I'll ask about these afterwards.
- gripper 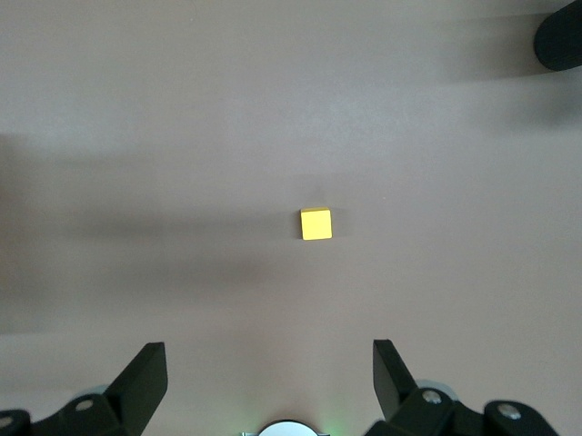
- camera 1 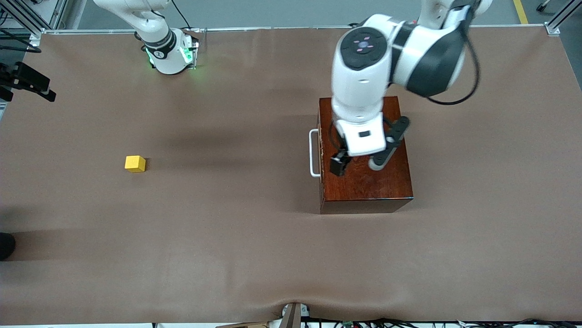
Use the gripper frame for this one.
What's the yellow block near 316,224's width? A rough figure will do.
Approximately 0.05 meters.
